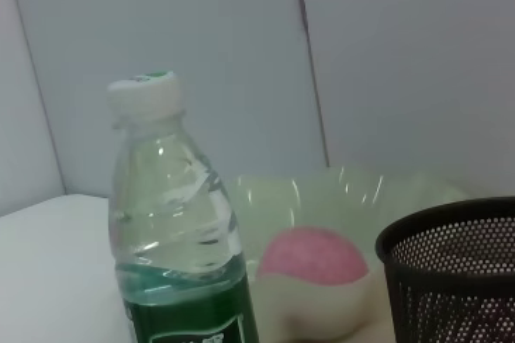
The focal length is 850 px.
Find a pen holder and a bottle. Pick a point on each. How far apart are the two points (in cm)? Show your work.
Pen holder: at (514, 290), depth ~ 28.2 cm
Bottle: at (173, 227), depth ~ 36.5 cm
Offset in the image plane ~ 10.9 cm
Depth offset = 36.5 - 28.2 = 8.3 cm
Total distance = sqrt(offset in the image plane**2 + depth offset**2) = sqrt(10.9**2 + 8.3**2) = 13.7 cm
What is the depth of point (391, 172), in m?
0.603
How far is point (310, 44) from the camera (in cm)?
62.5
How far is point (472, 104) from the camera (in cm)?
53.6
